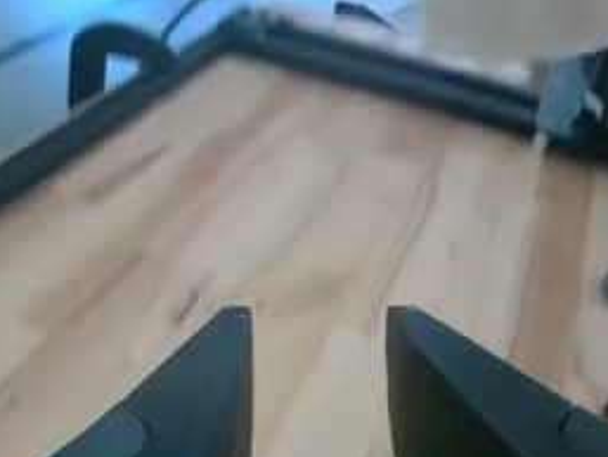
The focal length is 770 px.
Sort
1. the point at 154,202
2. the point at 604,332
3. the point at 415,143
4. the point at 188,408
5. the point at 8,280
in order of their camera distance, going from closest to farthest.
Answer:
1. the point at 188,408
2. the point at 8,280
3. the point at 604,332
4. the point at 154,202
5. the point at 415,143

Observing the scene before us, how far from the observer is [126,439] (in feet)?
0.22

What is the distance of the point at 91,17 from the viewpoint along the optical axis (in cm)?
300.2

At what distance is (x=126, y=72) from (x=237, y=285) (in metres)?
0.30

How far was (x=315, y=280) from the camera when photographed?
48.1 cm

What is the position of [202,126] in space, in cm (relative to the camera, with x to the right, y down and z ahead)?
(-8.4, -8.4, 62.4)

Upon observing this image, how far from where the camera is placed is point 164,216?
1.680ft

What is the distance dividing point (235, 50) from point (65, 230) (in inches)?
13.17

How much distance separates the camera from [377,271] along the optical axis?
49.8cm

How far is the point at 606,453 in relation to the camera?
0.221 feet

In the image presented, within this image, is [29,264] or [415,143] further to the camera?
[415,143]

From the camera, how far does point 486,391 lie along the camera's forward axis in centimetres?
8.0

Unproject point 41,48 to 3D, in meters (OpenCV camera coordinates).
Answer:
(-0.961, -0.657, 2.722)

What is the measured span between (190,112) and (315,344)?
28.3cm

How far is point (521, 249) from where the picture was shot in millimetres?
545

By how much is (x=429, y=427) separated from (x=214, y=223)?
43.3cm

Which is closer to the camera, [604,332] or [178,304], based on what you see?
[178,304]

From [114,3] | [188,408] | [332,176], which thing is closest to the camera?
[188,408]

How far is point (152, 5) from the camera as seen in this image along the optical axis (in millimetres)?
3213

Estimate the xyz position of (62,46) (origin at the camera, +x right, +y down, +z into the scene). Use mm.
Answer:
(-897, -676, 2768)

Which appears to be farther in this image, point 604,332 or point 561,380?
point 604,332

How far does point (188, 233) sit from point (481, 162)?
0.894ft

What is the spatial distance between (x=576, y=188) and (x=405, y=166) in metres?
0.14
